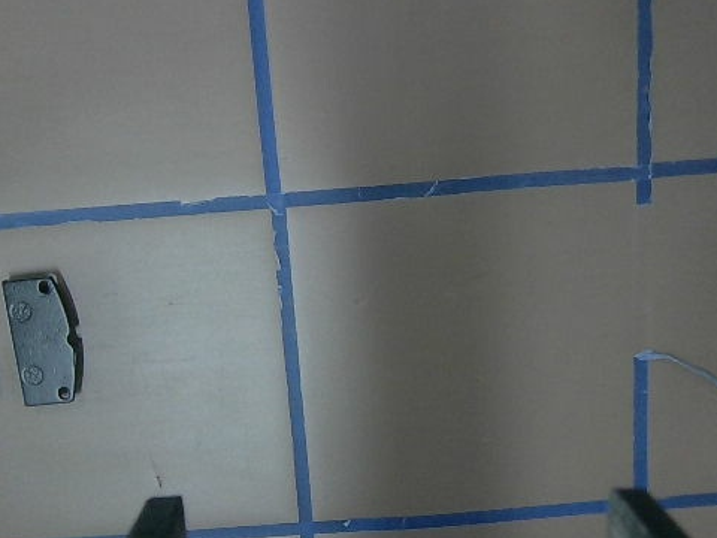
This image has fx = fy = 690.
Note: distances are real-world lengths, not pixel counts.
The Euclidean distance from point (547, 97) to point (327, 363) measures 22.9 centimeters.
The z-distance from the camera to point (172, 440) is 49.0 centimeters.
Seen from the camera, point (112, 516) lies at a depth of 50.1 centimeters.
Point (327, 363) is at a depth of 48.2 centimeters.
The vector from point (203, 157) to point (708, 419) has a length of 39.3 centimeters.
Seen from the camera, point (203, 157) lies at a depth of 45.1 centimeters.
